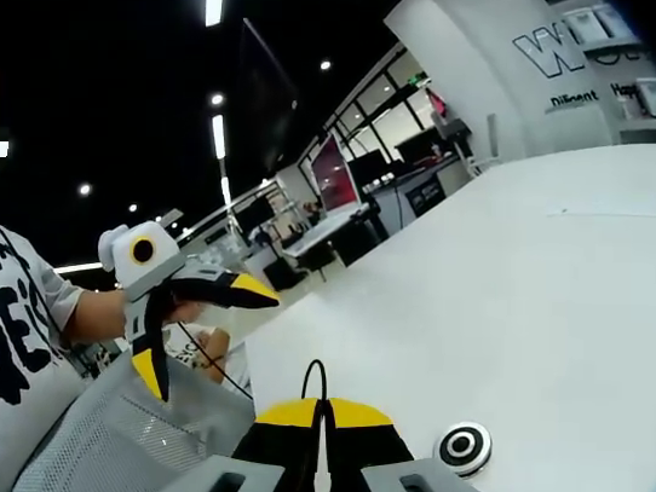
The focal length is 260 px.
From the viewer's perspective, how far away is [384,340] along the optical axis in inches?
12.14

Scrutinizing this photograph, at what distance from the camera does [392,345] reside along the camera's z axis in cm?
29.1

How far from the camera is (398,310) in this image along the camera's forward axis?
35.9cm

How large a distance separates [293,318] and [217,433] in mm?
327

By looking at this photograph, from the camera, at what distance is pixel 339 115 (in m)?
4.135

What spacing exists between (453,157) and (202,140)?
9.548 feet

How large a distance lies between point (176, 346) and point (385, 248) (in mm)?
802

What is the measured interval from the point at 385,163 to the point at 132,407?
2667 mm

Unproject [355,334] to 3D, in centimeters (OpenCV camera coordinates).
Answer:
(4.0, 12.9, 35.7)

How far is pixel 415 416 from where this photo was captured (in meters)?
0.176

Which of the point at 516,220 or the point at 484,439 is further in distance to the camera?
the point at 516,220

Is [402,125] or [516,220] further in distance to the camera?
[402,125]

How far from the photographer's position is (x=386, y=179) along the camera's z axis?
2.507 metres

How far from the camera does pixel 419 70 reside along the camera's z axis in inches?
100.04

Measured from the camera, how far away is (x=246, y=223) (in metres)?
3.159

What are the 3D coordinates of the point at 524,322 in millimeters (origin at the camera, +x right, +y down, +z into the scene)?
(202, 72, 196)

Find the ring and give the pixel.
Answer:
(315,380)
